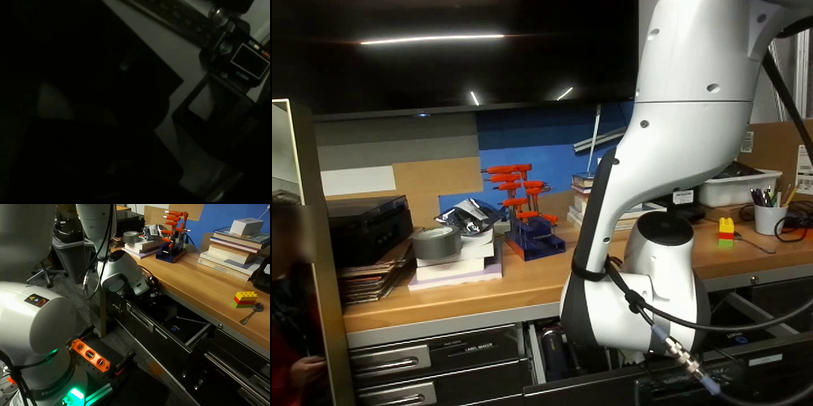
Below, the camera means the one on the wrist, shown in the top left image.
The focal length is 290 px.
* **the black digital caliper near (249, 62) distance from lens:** 19.5 centimeters
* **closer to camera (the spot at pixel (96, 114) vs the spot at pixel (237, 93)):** The spot at pixel (96, 114)
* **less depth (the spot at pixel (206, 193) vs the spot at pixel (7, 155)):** The spot at pixel (7, 155)
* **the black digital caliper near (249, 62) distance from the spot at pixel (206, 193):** 14.6 centimeters
